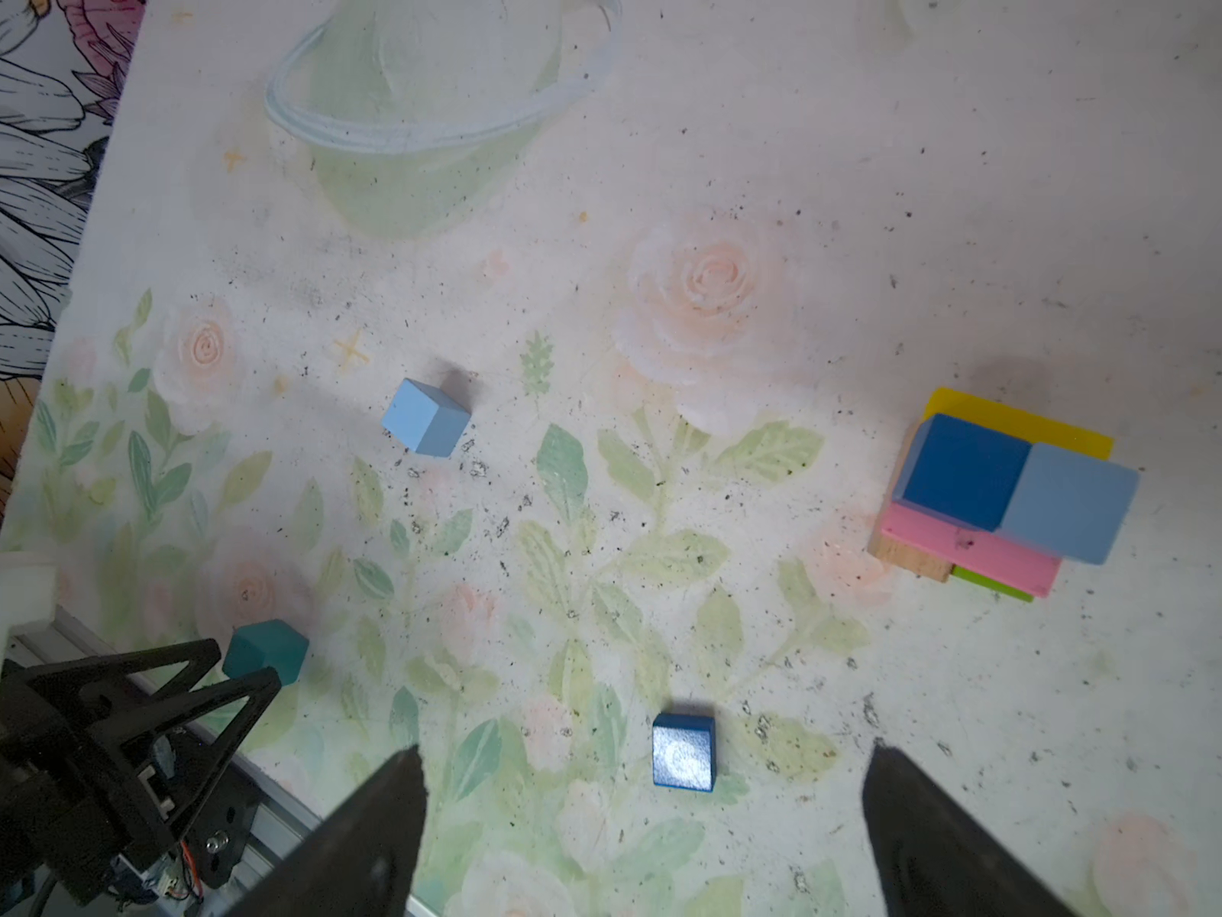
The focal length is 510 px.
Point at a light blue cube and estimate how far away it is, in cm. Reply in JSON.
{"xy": [428, 418], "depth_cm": 28.8}
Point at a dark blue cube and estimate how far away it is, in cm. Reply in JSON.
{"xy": [683, 737], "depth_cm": 25.3}
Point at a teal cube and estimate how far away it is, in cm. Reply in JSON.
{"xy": [265, 644], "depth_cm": 32.5}
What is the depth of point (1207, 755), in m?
0.207
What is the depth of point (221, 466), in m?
0.374
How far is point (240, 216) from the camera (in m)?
0.378
